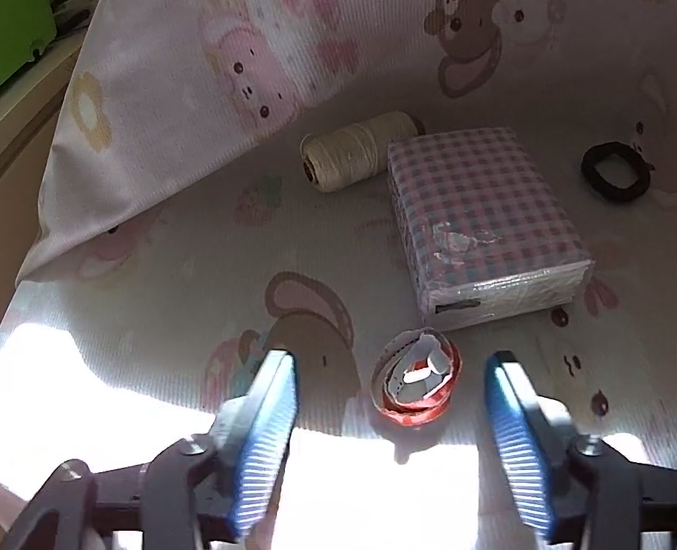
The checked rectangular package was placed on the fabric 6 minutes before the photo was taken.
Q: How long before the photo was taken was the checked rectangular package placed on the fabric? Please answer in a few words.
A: 6 minutes before.
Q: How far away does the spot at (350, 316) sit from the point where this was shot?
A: Approximately 6 inches.
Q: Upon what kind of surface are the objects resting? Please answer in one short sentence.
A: The objects are resting on a pale fabric printed with cartoon animals.
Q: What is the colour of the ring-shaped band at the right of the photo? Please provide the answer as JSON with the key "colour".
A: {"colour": "black"}
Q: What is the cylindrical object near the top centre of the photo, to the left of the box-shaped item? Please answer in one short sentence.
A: It is a spool of cream-coloured thread or string.
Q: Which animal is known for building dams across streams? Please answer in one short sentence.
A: The beaver is known for building dams across streams.
